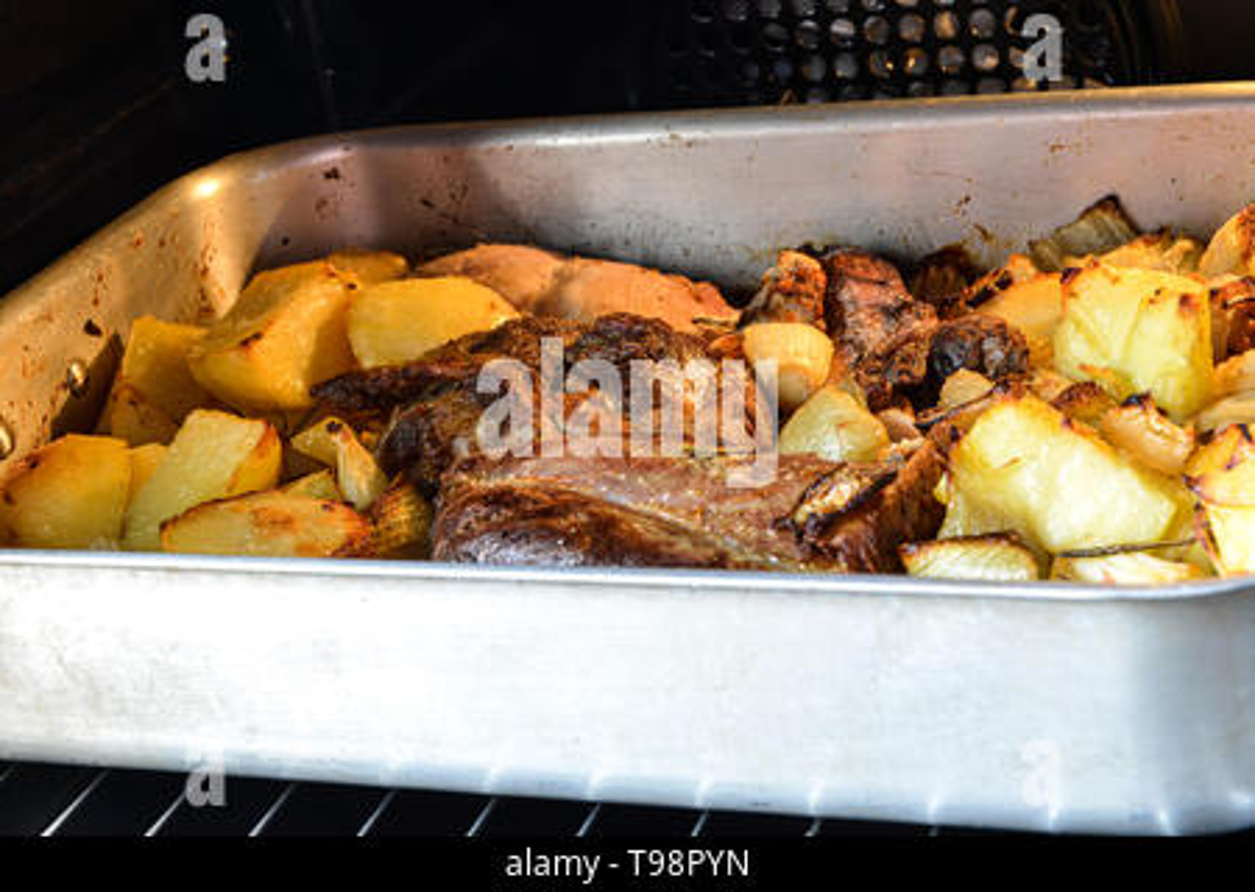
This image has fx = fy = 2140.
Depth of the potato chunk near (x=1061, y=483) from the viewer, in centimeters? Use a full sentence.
Along the camera's viewing axis, the potato chunk near (x=1061, y=483) is 55.9 cm out.
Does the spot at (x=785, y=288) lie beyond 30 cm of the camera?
Yes
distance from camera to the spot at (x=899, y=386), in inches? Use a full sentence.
The distance from the camera to the spot at (x=899, y=386) is 26.6 in.
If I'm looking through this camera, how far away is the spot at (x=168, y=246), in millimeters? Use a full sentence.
From where the picture was taken, the spot at (x=168, y=246) is about 752 mm away.
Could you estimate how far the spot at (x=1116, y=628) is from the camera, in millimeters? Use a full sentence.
The camera is separated from the spot at (x=1116, y=628) by 490 mm.
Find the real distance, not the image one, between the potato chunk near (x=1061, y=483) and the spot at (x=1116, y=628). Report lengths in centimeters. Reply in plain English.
Straight-line distance, the potato chunk near (x=1061, y=483) to the spot at (x=1116, y=628): 7.6 cm.
